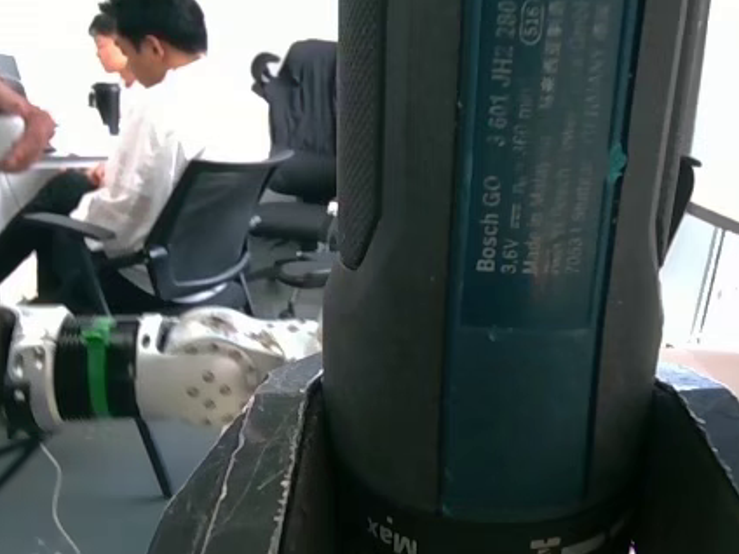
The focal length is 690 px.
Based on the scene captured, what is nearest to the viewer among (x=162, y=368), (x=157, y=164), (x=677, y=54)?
(x=677, y=54)

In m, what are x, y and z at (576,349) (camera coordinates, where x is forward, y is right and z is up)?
(0.065, 0.020, -0.007)

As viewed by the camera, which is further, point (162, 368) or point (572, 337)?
point (162, 368)

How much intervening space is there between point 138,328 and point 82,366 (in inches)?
1.33

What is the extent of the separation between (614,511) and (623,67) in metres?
0.047

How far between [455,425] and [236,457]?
0.86 inches

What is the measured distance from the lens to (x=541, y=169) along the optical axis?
0.198 feet

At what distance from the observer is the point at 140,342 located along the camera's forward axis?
0.380 m

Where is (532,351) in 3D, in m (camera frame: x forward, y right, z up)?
(0.064, 0.016, -0.007)

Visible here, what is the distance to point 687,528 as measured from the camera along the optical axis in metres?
0.066

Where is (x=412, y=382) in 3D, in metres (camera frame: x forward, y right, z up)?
(0.067, 0.004, -0.010)

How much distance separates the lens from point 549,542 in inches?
2.79

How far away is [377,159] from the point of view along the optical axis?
0.065 m

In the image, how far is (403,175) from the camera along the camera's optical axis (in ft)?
0.207

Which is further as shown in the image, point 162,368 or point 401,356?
point 162,368

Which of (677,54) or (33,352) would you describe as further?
(33,352)

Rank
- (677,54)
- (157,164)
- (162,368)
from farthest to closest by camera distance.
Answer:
(157,164)
(162,368)
(677,54)

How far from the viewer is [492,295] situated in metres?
0.063

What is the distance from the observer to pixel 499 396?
66mm

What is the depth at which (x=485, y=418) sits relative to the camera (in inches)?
2.61

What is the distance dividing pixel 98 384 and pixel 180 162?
1.201 metres

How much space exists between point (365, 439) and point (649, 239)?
0.035 metres

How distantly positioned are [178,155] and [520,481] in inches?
59.91
